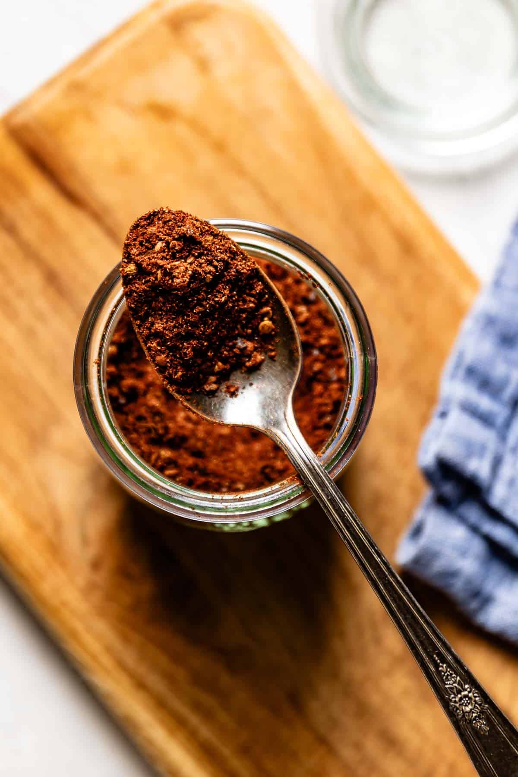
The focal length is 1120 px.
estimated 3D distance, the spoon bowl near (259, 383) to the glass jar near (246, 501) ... 1 inch
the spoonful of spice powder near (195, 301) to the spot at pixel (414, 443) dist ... 3 inches
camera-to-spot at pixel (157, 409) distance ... 11 inches
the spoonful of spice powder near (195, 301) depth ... 10 inches
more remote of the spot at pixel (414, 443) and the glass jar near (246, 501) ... The spot at pixel (414, 443)
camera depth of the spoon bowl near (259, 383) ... 10 inches
